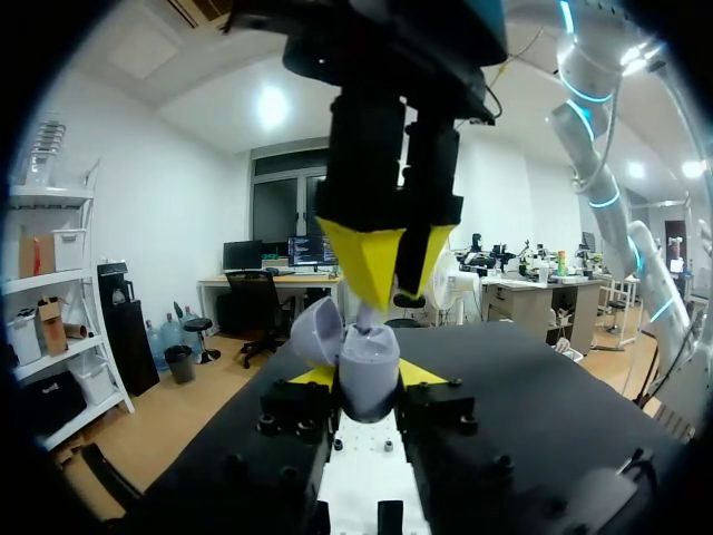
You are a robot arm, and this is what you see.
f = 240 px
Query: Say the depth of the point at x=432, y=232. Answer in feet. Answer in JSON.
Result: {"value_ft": 0.3}
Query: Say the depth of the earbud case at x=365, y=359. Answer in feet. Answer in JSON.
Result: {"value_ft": 0.3}
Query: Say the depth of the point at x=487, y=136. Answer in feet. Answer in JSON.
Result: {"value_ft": 7.7}
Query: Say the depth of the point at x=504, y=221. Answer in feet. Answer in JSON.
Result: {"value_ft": 8.0}
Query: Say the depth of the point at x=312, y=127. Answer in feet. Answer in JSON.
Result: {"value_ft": 7.9}
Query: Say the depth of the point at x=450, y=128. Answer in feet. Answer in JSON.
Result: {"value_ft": 0.3}
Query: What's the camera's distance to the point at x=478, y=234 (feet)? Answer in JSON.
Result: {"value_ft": 6.5}
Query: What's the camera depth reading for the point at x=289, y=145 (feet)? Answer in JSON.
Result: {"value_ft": 9.1}
